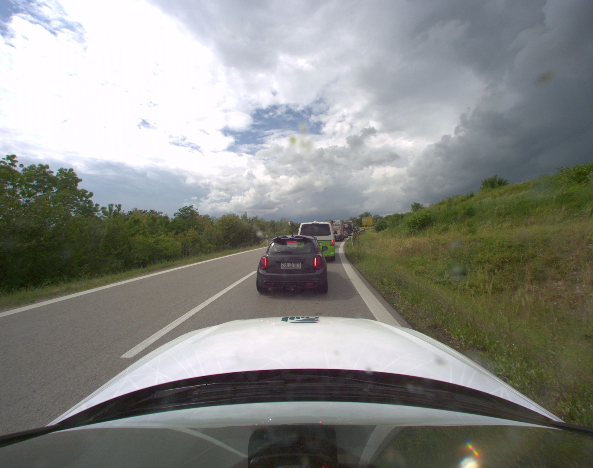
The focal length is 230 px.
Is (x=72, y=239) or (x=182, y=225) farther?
(x=182, y=225)

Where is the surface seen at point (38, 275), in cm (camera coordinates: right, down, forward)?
(-1065, 167, 955)

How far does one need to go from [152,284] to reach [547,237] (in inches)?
467

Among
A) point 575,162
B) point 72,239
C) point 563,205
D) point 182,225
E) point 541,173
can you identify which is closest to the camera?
point 72,239

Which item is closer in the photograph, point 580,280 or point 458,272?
point 580,280

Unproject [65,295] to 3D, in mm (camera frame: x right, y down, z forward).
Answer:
(-5806, 1530, 5819)

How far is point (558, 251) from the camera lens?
608 cm

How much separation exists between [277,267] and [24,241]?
1101 cm

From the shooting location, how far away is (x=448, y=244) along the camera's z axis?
1045 cm

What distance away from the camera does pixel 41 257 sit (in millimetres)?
9628

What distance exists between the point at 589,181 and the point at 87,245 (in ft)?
98.2

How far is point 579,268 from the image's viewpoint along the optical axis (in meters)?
5.26

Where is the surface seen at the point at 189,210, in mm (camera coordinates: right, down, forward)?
(-34465, -7587, 74113)

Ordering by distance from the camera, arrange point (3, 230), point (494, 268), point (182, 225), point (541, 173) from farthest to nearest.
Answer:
point (182, 225), point (541, 173), point (3, 230), point (494, 268)

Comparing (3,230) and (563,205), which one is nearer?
(3,230)

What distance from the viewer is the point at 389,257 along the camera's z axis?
529 inches

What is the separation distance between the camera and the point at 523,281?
6.04 metres

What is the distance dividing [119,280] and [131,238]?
11.1 metres

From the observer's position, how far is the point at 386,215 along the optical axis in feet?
238

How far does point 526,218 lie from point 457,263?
9.38 m

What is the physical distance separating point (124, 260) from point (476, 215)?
2506 centimetres

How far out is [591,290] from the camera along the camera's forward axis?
465cm

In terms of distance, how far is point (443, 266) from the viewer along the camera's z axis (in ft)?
27.2
